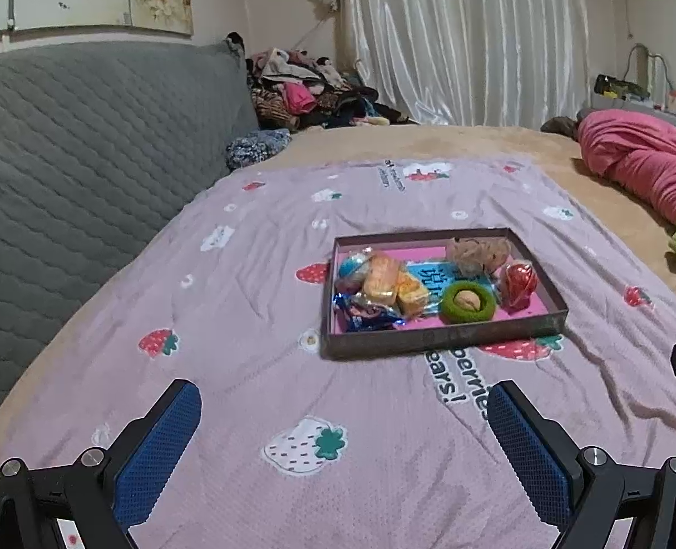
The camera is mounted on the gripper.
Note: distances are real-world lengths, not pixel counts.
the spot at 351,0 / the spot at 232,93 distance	147.6 cm
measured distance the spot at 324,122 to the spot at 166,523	194.9 cm
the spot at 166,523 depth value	21.4 cm
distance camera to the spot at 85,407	31.3 cm
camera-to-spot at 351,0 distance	198.2 cm
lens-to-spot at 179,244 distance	66.1 cm
